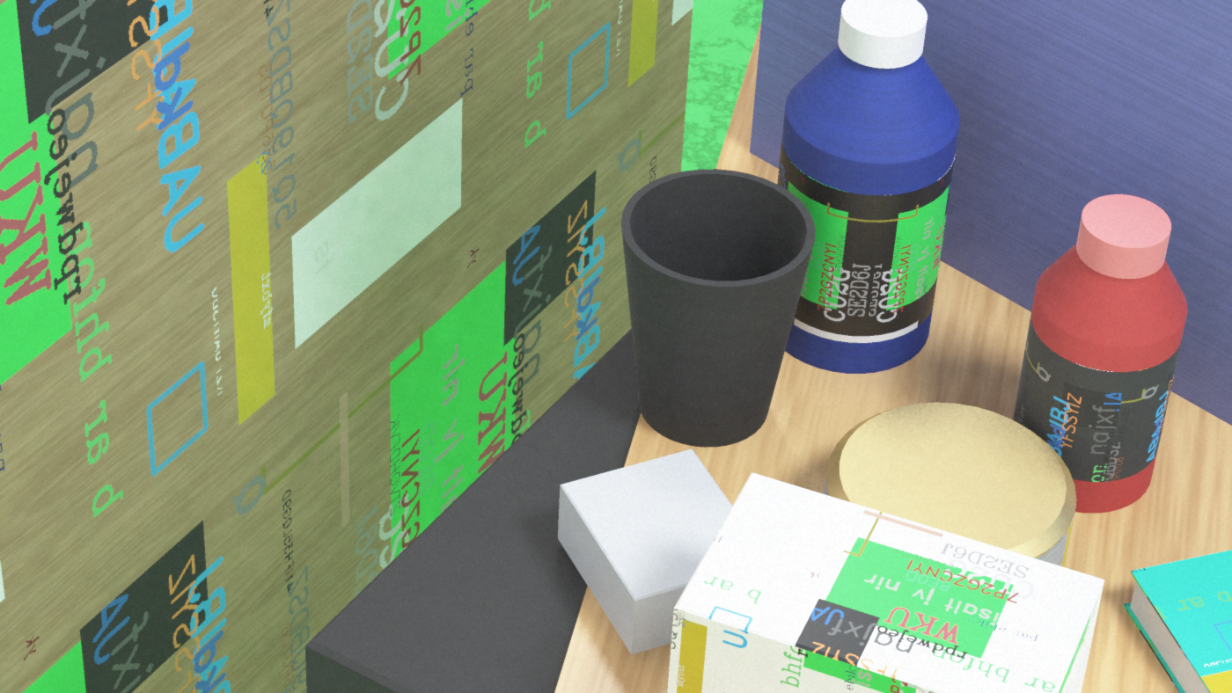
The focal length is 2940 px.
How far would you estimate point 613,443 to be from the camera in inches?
41.60

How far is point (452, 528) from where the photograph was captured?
101.8 centimetres

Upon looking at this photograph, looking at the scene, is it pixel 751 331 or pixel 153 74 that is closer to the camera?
pixel 751 331

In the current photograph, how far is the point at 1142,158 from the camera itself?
1.05m

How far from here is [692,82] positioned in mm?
2540

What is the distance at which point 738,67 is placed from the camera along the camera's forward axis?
256.1 centimetres

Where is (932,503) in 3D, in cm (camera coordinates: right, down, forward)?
(10.6, 5.3, 98.4)

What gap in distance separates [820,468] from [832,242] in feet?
0.27

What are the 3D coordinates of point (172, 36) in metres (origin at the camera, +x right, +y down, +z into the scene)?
(-0.204, -0.143, 1.353)

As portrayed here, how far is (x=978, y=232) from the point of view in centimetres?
112.4

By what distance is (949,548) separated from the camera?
0.91 metres

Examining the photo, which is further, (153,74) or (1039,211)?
(153,74)

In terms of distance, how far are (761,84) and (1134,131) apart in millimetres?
182

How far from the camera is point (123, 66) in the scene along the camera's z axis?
1.33 m

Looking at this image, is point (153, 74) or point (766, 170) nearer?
point (766, 170)

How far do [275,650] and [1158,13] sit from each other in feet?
2.68

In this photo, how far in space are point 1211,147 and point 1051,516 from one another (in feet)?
0.48
